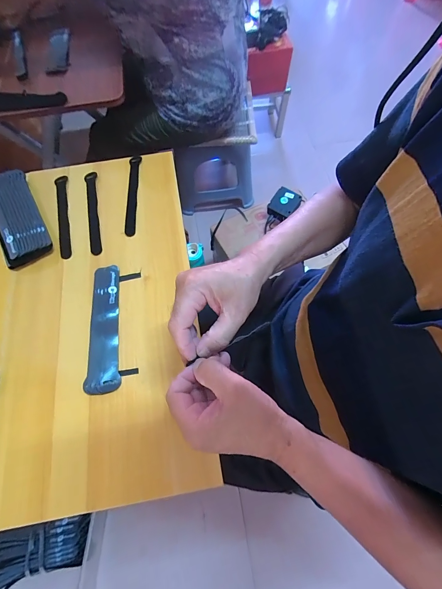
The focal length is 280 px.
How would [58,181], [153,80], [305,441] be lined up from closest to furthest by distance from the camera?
[305,441]
[58,181]
[153,80]

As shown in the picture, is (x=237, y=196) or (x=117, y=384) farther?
(x=237, y=196)

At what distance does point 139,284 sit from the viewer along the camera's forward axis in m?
0.458

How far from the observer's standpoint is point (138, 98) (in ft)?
2.526

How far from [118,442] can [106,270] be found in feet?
0.854

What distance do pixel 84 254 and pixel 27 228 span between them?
0.349 feet

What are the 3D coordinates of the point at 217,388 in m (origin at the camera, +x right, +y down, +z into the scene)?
(-0.003, 0.085, 0.250)

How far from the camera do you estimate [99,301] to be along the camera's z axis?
447mm

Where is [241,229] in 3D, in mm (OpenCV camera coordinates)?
(60, -192, 823)

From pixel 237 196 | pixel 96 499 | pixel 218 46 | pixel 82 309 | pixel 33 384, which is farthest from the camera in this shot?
pixel 237 196

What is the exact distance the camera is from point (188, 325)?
26.9cm

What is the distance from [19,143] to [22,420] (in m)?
0.755

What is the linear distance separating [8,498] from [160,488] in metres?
0.188

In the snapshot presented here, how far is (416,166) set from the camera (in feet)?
0.741

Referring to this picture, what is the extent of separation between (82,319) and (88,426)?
156mm

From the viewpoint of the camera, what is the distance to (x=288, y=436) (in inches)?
9.78

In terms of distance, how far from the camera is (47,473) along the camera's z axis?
0.352 meters

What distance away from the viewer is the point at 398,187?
0.244 metres

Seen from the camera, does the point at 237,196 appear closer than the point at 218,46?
No

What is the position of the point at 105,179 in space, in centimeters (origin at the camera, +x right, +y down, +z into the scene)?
(-22.9, -22.8, 54.9)

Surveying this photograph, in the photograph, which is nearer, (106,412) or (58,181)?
(106,412)

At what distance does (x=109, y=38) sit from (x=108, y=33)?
1.4 cm

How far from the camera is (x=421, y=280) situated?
214 mm
